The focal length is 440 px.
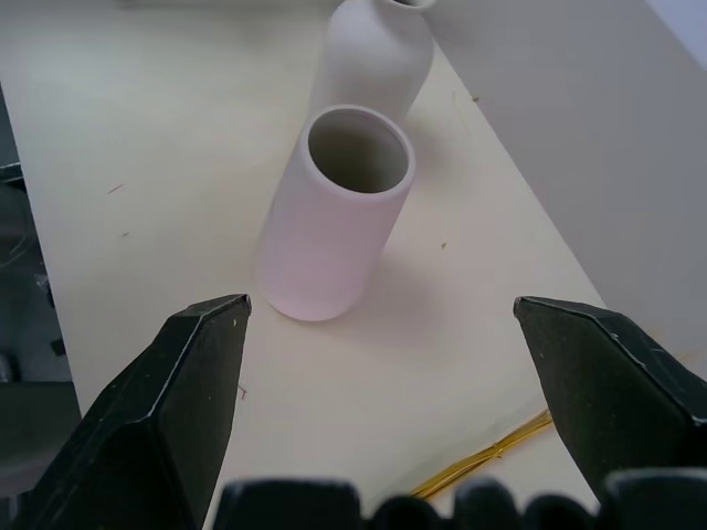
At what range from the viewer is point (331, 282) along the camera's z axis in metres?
0.249

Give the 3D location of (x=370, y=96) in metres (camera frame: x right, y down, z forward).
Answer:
(0.015, -0.114, 0.294)

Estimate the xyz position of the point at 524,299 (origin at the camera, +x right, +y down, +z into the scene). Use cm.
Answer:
(4.1, 0.8, 10.2)

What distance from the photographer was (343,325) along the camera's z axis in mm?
316

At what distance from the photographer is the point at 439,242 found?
14.72 inches

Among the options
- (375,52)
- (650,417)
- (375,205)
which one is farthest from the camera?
(375,52)

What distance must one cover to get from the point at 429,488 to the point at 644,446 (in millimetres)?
248

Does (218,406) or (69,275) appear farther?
(69,275)

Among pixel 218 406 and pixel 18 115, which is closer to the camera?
pixel 218 406

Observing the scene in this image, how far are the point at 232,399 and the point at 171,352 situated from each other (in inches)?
1.07

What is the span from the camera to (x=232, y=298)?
0.309ft

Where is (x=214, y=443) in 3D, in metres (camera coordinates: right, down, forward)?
(-0.024, 0.032, 0.078)

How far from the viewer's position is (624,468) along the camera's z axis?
0.225ft

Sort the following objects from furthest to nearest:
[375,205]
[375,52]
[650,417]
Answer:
[375,52]
[375,205]
[650,417]

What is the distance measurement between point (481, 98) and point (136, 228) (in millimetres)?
370

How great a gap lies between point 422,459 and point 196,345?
26.5 centimetres

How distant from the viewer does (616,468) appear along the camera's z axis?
7.0 centimetres

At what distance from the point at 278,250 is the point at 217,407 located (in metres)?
0.175

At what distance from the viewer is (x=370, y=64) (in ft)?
0.914

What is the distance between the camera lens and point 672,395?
6.0 cm

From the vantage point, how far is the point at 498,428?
31.8 centimetres

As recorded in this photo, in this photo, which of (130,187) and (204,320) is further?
(130,187)

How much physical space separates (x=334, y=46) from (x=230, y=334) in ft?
0.835
